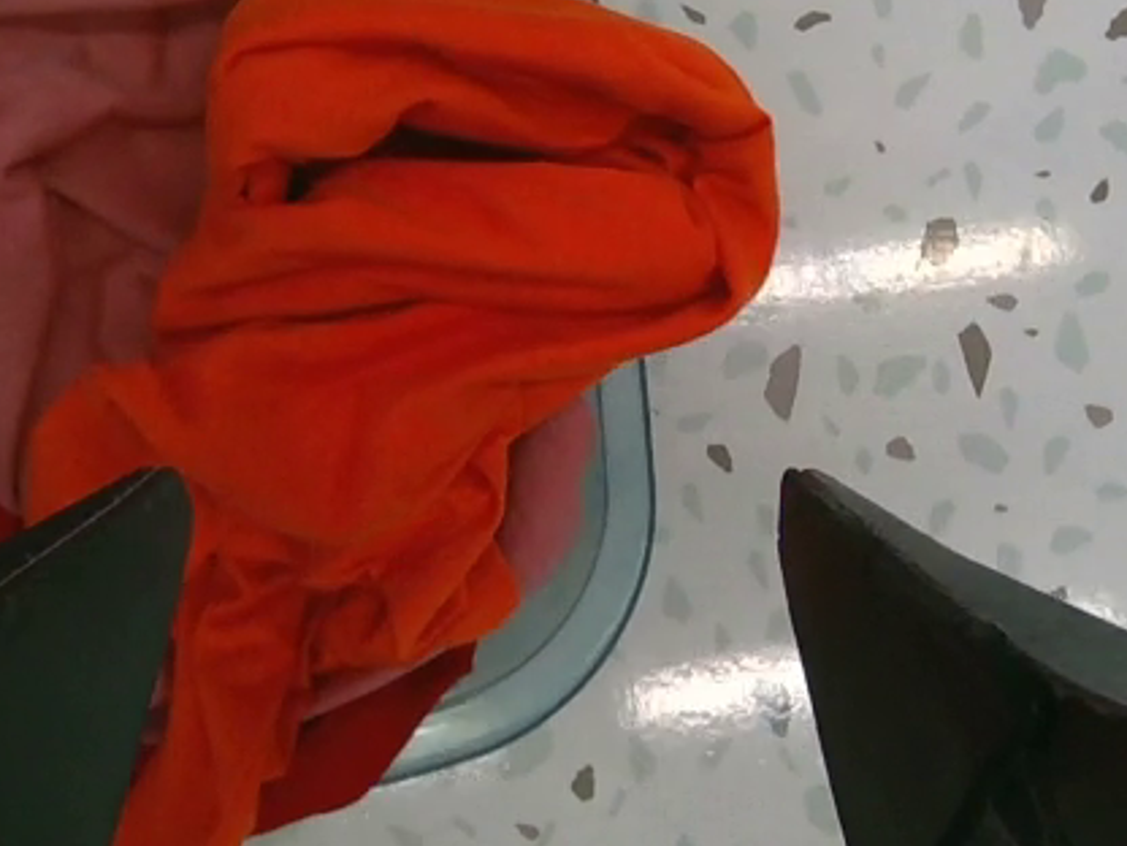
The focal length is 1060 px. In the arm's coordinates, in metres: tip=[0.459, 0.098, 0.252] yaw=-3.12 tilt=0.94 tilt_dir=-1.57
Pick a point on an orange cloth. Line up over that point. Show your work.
Orange cloth: pixel (494, 188)
Where the gripper would land: (484, 455)
Error right in the image ~ 0.002 m
Error up in the image ~ 0.061 m
Image right, in the arm's axes = (cos(yaw), sin(yaw)) = (cos(-3.12), sin(-3.12)) = (-1.000, -0.022)
Image up, in the arm's axes = (-sin(yaw), cos(yaw)) = (0.022, -1.000)
Move = error right * image right + error up * image up = 0.002 * (-1.000, -0.022) + 0.061 * (0.022, -1.000) = (-0.001, -0.061) m
Target = tip + move = (0.459, 0.098) + (-0.001, -0.061) = (0.458, 0.037) m
Distance to move = sqrt((-0.001)**2 + (-0.061)**2) = 0.061 m
Lined up to begin with (within 0.02 m)? 0.061 >= 0.02, so no
